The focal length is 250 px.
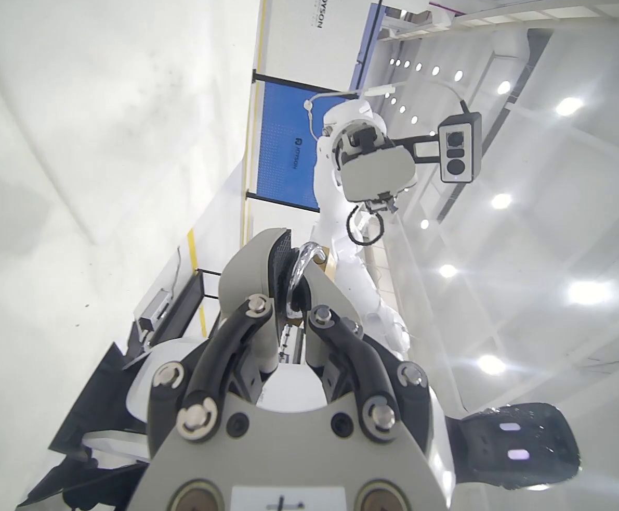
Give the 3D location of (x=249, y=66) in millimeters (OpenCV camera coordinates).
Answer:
(-137, -432, 542)

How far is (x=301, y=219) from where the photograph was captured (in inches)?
153.55

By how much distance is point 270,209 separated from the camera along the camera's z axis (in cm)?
385.7

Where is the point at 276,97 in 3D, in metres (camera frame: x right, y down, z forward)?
(-0.378, -1.836, 2.806)

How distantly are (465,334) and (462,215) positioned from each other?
9.816 ft

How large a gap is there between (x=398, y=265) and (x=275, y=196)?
560.5 cm

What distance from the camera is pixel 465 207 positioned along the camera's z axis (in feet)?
21.350

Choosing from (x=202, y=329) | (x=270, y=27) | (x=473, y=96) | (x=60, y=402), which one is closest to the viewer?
(x=60, y=402)

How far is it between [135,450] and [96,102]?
0.572 m

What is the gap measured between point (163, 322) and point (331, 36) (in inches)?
120.83

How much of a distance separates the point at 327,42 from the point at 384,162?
3.041 metres

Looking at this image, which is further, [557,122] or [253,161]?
[557,122]

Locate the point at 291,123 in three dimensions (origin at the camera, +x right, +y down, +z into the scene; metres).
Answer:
(-0.214, -1.604, 2.978)

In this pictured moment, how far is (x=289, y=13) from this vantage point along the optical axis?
229.0 centimetres

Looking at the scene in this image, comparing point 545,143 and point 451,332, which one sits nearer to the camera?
point 545,143

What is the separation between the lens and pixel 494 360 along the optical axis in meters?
5.485

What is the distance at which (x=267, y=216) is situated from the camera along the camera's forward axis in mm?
3943

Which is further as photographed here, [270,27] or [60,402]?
[270,27]

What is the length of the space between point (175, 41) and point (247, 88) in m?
0.354

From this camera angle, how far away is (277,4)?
2.252 m

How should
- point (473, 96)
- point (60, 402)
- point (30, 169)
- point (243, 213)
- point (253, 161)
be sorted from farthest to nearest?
point (473, 96) → point (243, 213) → point (253, 161) → point (60, 402) → point (30, 169)

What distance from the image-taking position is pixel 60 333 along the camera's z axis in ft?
0.668

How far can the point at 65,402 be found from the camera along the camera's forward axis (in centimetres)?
22.6
